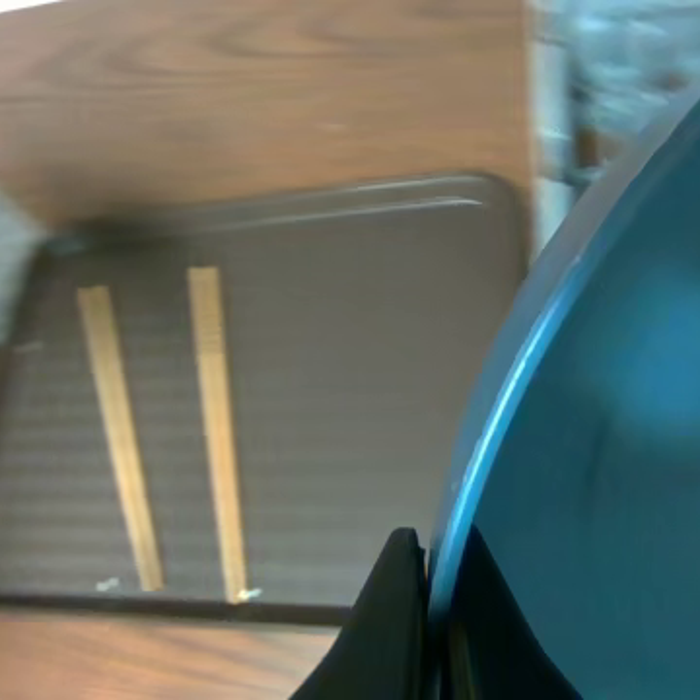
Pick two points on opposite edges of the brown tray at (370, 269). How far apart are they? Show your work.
True span ≈ 29.7 cm
Opposite edges: (224, 617), (254, 202)
Span in the image = √((254 - 224)² + (617 - 202)²) = 416 px
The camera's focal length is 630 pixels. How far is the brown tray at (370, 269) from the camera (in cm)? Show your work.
Distance from the camera = focal length × true span / span in the image = 630 × 29.7 / 416 = 45.0 cm
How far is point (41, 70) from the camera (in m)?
0.629
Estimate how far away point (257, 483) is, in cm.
40.6
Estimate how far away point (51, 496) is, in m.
0.440
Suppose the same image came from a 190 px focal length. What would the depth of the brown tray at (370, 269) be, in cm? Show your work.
Distance from the camera = focal length × true span / span in the image = 190 × 29.7 / 416 = 13.6 cm
